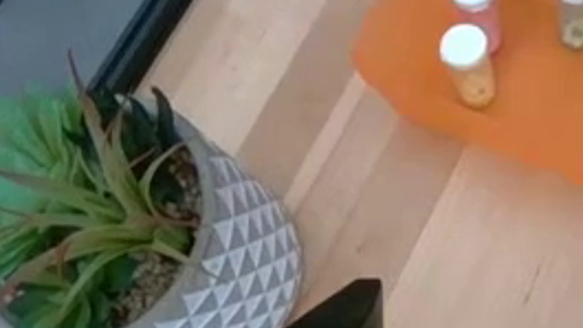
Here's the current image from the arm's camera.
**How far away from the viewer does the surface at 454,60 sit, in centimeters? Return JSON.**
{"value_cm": 39.6}

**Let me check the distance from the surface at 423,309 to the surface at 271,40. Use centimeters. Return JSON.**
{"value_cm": 22.4}

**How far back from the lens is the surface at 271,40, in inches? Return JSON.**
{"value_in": 20.6}

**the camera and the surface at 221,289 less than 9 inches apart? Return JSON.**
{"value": false}

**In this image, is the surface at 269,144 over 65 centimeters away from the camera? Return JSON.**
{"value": false}

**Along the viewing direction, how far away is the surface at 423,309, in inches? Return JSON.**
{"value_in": 16.2}

